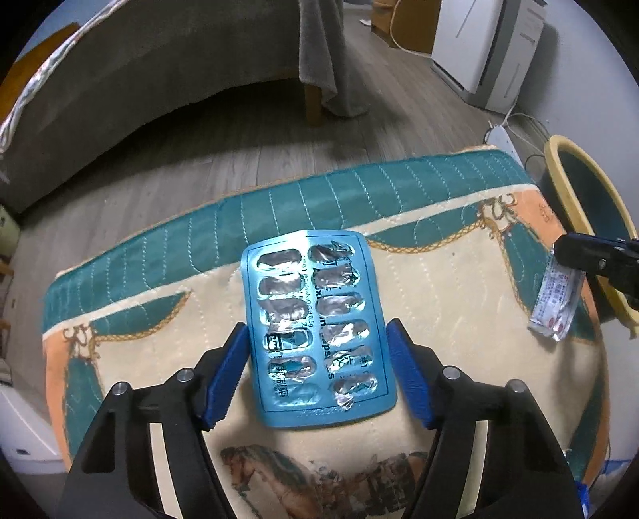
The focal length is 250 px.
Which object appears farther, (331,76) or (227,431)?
(331,76)

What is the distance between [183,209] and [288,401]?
1.561 ft

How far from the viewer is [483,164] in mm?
155

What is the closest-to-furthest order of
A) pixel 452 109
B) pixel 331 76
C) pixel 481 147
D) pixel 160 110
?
pixel 481 147 → pixel 331 76 → pixel 160 110 → pixel 452 109

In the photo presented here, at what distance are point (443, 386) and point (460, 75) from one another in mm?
1045

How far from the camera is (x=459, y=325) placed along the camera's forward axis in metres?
0.12

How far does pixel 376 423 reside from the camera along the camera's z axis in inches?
4.11

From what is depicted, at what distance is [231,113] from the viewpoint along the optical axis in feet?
1.93

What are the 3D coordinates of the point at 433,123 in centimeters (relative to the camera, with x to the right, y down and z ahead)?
(32.1, -39.5, 56.0)

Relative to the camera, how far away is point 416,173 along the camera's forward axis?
0.15m

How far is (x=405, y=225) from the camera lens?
14.0 centimetres

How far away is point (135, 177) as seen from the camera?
50.6 centimetres

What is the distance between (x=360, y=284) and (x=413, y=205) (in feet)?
0.21

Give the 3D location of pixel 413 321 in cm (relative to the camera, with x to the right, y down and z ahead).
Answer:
(5.0, 3.1, 12.4)

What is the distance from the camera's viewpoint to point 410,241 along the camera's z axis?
13.7cm

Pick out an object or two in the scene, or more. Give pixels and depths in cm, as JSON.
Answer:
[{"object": "quilted tabletop", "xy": [439, 279], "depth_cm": 13.1}, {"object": "blue blister pack", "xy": [315, 331], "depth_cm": 10.9}]

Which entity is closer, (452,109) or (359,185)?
(359,185)

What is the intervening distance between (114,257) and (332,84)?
463 millimetres
